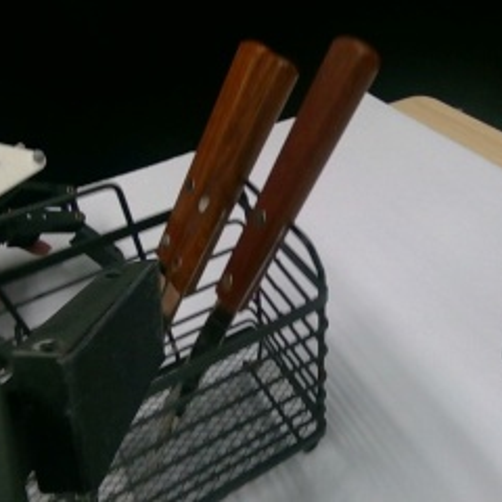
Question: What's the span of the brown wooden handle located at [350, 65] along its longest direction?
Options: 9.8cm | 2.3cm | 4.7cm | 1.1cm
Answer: 9.8cm

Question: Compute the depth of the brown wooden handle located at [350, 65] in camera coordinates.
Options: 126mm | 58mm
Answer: 126mm

